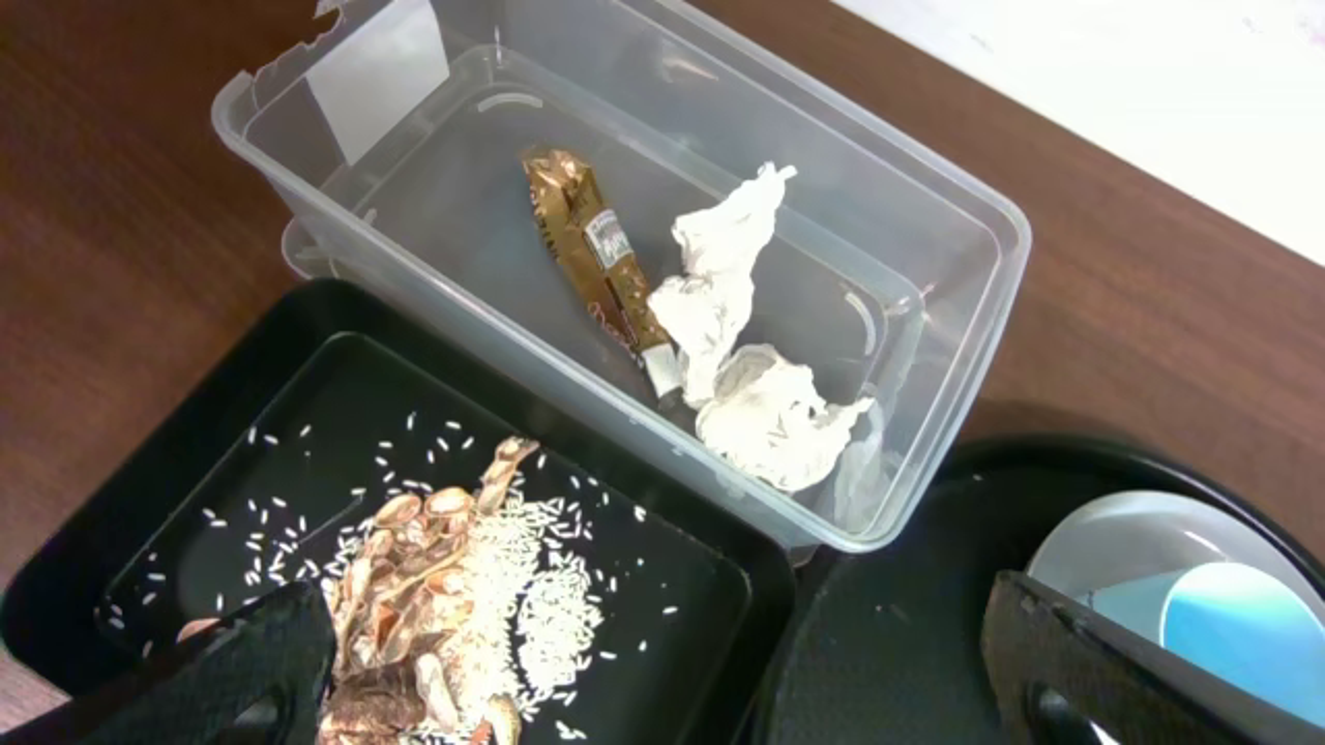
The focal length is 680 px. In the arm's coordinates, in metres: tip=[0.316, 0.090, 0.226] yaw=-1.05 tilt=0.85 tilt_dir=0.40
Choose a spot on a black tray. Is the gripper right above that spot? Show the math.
Black tray: pixel (338, 381)
Where the gripper would land: (587, 636)
Gap right in the image ≈ -0.130 m
Gap up in the image ≈ 0.116 m
Image right, in the arm's axes = (cos(yaw), sin(yaw)) = (cos(-1.05), sin(-1.05)) = (0.498, -0.867)
Image up, in the arm's axes = (-sin(yaw), cos(yaw)) = (0.867, 0.498)
Move = gap right · image right + gap up · image up = -0.130 · (0.498, -0.867) + 0.116 · (0.867, 0.498) = (0.036, 0.170) m
Target = tip + move = (0.316, 0.090) + (0.036, 0.170) = (0.352, 0.260) m
Length of the move = √(0.036² + 0.170²) = 0.174 m
Lined up (within 0.02 m)? 0.174 ≥ 0.02, so no
